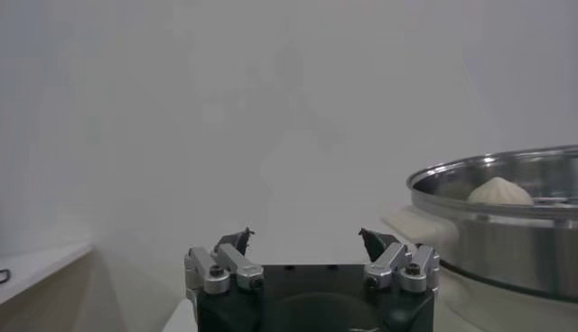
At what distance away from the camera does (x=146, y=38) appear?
585 mm

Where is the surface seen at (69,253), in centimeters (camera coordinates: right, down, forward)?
(-44.4, 17.3, 59.2)

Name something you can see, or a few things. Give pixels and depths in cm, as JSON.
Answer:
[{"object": "steamer", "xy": [506, 248], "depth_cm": 23.7}]

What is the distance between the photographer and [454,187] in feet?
1.382

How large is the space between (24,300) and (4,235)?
15.4 cm

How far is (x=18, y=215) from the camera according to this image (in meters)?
0.622

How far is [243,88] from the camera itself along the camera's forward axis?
0.608 metres

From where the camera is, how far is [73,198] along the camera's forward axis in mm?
622

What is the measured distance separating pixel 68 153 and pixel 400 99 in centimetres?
70.2

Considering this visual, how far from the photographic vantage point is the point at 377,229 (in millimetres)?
666

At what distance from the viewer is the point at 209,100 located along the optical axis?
608 mm

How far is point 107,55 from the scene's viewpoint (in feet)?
1.921

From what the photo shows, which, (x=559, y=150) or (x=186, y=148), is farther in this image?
(x=186, y=148)

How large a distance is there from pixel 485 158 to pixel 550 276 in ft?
0.823

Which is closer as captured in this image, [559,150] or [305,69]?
[559,150]

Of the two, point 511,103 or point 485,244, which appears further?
point 511,103

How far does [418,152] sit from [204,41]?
50.4 centimetres

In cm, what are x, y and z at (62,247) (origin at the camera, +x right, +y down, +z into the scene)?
(-48.7, 17.2, 62.8)
